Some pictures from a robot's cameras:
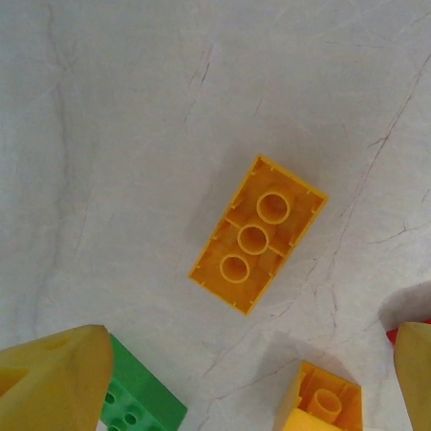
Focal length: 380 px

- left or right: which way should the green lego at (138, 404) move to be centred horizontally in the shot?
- Right.
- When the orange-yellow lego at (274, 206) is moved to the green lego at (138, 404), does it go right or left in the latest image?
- Left.
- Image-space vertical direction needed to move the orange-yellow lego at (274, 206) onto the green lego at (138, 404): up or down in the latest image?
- Down.
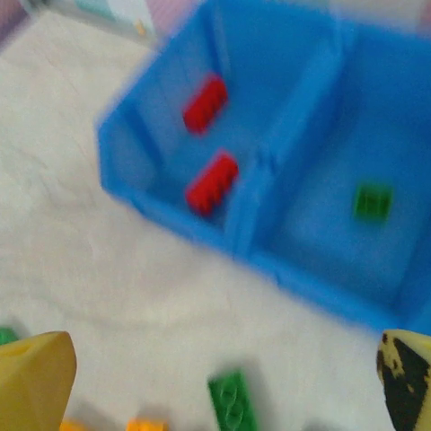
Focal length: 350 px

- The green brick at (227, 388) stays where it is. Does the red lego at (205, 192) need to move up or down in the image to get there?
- Down.
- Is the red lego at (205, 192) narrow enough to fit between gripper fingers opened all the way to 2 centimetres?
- No.
